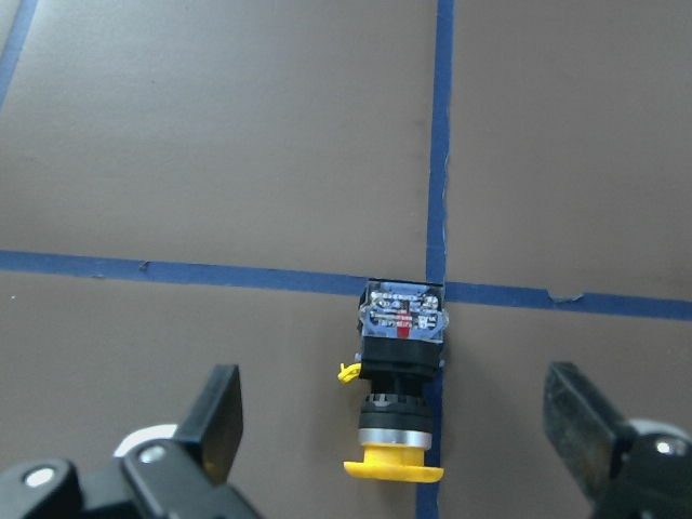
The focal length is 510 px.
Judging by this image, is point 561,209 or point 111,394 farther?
point 561,209

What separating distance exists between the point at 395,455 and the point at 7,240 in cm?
20.7

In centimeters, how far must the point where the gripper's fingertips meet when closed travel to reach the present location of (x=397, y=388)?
4.2

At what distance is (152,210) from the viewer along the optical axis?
248 millimetres

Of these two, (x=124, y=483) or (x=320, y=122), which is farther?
(x=320, y=122)

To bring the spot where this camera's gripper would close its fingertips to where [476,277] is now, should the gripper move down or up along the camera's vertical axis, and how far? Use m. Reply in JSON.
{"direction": "up", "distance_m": 0.029}

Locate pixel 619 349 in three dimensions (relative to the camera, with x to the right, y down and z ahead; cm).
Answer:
(12.1, 4.2, 23.1)

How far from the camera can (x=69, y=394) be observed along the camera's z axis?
0.220m

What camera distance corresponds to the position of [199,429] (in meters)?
0.112

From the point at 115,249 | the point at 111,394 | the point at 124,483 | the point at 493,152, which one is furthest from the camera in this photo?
the point at 493,152

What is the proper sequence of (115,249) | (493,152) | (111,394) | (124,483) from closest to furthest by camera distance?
(124,483) → (111,394) → (115,249) → (493,152)

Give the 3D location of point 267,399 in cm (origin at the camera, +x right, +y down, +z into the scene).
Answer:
(-3.8, 6.2, 22.1)

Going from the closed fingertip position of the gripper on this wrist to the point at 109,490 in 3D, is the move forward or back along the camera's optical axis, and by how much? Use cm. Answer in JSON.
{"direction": "back", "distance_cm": 6.3}

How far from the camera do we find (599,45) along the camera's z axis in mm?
284

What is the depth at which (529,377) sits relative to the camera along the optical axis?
22.6cm

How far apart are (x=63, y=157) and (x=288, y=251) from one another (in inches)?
4.97

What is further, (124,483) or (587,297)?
(587,297)

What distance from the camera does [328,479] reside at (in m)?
0.212

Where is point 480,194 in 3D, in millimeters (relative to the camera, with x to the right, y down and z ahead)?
(63, -32, 254)

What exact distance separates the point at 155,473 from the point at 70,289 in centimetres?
17.1

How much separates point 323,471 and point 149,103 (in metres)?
0.204

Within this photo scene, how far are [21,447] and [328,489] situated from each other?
0.131 metres

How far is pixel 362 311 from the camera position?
0.678 ft

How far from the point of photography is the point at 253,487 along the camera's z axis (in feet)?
0.689

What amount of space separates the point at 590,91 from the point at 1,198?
31.0 centimetres

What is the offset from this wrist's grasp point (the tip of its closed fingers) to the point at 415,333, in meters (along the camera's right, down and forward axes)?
(0.013, -0.008, 0.044)

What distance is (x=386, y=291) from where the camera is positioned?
0.210 meters
